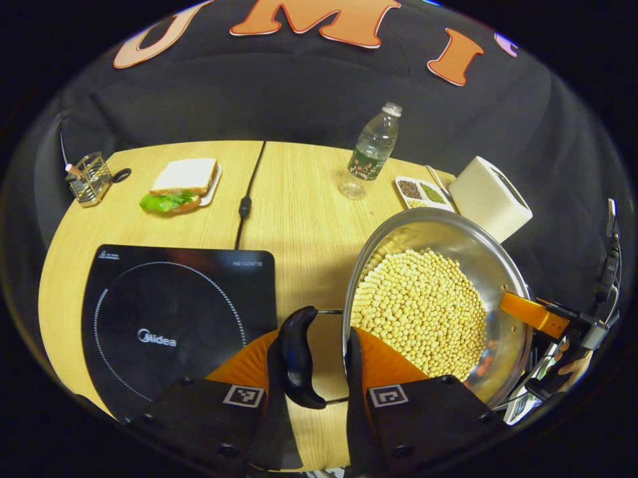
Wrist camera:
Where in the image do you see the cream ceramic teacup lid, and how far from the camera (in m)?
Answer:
I can't spot any cream ceramic teacup lid.
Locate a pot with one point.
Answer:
x=488, y=279
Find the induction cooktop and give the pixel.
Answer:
x=176, y=312
